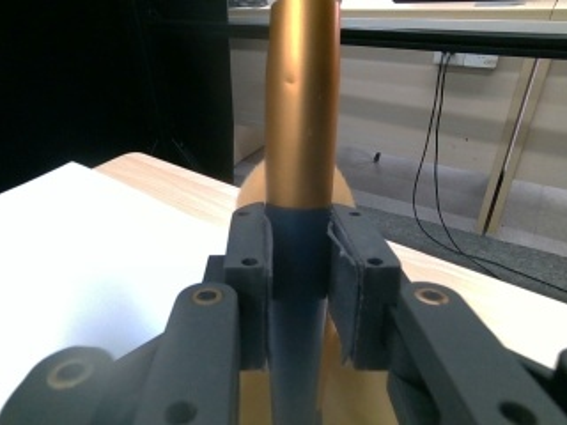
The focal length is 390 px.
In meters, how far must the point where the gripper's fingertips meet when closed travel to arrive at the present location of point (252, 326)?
0.044

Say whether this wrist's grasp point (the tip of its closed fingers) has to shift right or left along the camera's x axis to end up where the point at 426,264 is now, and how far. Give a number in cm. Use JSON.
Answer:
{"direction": "right", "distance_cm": 13.2}

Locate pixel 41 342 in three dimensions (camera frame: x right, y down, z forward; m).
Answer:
(-0.187, 0.101, 0.285)

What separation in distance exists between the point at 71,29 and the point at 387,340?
1.391 metres

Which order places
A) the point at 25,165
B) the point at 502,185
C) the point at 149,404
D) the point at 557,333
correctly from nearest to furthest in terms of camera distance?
1. the point at 149,404
2. the point at 557,333
3. the point at 25,165
4. the point at 502,185

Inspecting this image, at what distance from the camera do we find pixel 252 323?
2.83 inches

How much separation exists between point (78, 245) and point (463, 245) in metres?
1.322

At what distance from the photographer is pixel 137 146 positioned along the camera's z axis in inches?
58.01

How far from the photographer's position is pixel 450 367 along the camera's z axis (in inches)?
2.13

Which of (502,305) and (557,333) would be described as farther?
(502,305)

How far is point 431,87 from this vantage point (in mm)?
1231

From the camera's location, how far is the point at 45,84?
112.0 cm

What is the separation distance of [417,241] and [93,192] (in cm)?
120.3

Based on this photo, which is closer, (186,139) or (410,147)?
(410,147)

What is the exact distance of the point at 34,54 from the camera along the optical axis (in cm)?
107.2

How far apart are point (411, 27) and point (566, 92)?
0.518 m

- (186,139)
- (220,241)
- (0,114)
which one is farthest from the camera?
(186,139)

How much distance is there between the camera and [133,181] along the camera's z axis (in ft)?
1.744

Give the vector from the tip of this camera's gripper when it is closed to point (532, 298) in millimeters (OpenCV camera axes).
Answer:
(208, 64, 223)

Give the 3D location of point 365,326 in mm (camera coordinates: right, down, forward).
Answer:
(16, 23, 77)

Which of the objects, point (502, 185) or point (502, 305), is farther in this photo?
point (502, 185)

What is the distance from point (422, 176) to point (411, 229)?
0.203m

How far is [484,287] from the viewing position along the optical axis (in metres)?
0.347

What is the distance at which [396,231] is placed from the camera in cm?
148.0

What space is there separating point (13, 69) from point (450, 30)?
1.136 m

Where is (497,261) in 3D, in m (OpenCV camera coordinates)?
(0.714, 0.163, 1.326)

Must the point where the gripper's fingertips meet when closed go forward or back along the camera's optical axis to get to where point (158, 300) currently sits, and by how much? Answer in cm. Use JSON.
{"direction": "forward", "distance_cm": 20.5}
